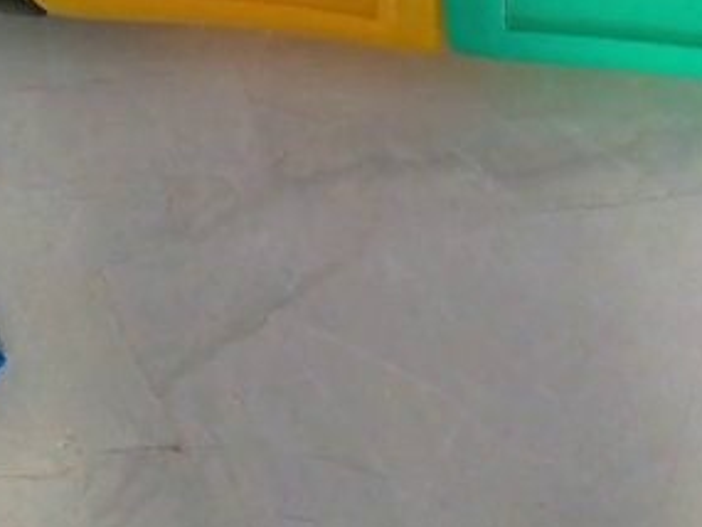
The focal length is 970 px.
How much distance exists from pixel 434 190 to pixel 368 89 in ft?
0.119

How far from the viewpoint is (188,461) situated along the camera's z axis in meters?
0.274

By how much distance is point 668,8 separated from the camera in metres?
0.210

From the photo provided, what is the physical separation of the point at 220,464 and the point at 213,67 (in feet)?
0.382

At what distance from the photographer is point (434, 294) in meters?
0.258

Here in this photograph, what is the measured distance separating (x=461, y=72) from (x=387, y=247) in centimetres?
5.3

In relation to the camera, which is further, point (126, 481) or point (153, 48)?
point (153, 48)

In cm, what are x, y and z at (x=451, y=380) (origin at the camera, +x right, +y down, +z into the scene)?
(2.7, 3.1, 25.3)

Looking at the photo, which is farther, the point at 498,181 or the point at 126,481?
the point at 126,481

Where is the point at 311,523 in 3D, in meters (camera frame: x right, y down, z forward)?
(-0.010, 0.069, 0.259)

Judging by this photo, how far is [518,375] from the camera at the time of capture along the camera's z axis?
0.247 m

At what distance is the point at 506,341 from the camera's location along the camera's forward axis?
25.0 cm

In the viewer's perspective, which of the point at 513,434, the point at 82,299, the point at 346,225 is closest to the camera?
the point at 513,434

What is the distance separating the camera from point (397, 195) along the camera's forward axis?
0.267 meters

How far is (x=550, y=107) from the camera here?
0.842ft

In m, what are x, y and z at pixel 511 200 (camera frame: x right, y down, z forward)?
(0.043, -0.017, 0.256)

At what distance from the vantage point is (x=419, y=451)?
0.252m

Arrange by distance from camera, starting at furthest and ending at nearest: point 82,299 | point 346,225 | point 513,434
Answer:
point 82,299 > point 346,225 > point 513,434

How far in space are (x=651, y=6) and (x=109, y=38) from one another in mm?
172

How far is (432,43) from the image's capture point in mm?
238

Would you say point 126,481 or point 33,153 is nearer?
point 126,481

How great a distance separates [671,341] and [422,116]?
0.091 metres

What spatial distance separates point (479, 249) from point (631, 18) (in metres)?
0.073
